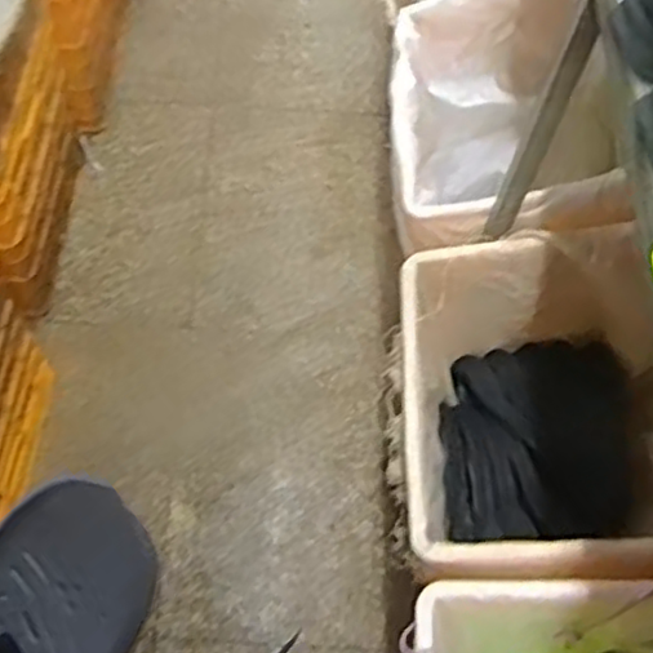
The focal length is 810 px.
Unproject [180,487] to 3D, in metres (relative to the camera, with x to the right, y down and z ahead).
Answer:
(-0.275, 0.302, 1.494)

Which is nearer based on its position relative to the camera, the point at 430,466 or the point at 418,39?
the point at 430,466

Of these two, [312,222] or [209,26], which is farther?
[209,26]

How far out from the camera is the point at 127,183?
1850 mm

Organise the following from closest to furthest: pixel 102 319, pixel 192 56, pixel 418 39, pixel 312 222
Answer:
pixel 418 39, pixel 102 319, pixel 312 222, pixel 192 56

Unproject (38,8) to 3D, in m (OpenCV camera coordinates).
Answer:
(-0.525, -0.577, 1.485)

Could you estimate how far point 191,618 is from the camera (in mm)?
1364

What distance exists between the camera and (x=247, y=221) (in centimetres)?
181.5

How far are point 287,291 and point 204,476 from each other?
44.4cm

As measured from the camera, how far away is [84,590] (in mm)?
465

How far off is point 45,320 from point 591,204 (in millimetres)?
1068

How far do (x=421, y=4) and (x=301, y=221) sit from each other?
53.7cm

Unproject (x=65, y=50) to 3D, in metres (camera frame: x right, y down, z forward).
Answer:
(-0.527, -0.553, 1.642)

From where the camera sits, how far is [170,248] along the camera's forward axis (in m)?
1.75

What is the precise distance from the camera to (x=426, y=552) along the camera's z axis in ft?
3.28

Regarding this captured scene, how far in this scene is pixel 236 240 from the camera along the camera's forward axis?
1784mm

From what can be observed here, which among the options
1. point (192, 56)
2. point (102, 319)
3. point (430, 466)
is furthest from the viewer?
point (192, 56)

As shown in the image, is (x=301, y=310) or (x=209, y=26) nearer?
(x=301, y=310)

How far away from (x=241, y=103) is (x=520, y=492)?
117.8cm

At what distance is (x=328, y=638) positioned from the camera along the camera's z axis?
4.492 ft

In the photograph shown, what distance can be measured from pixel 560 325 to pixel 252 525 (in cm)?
64.6

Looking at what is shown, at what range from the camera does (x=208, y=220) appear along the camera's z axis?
5.914ft

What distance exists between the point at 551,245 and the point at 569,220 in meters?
0.04
